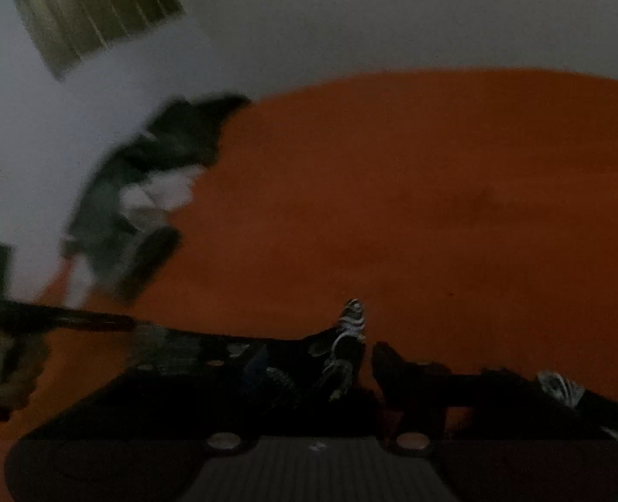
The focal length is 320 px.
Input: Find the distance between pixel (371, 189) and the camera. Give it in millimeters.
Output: ~369 millimeters.
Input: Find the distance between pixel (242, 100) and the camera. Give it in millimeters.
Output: ~847 millimeters.
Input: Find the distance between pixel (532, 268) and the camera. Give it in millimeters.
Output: ~220 millimeters.
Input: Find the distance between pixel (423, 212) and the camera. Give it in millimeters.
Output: ~311 millimeters.
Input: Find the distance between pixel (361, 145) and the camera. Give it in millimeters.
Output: ~448 millimeters.
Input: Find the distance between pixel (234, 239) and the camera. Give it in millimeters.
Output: ~413 millimeters.
